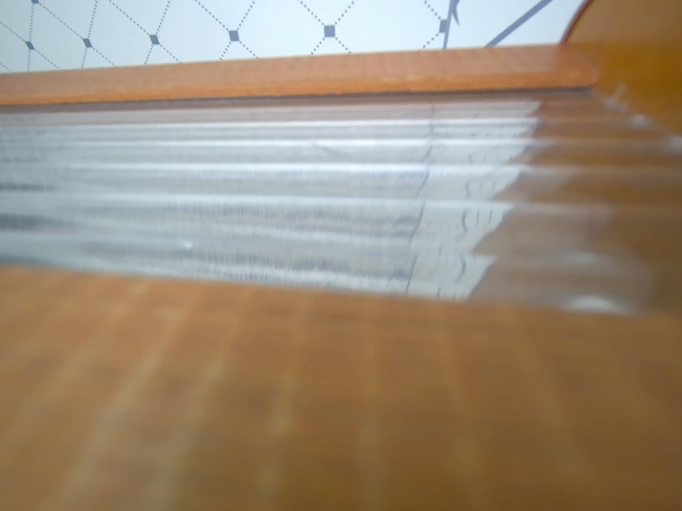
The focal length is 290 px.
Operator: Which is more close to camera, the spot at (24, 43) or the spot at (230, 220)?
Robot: The spot at (230, 220)
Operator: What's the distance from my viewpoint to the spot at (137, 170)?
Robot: ~5.1 cm
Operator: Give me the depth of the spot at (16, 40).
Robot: ~23.3 cm
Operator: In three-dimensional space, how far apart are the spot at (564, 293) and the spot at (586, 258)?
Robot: ~0.6 cm
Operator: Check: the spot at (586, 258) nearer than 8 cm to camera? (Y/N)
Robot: Y
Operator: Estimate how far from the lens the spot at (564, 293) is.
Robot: ~3.0 cm
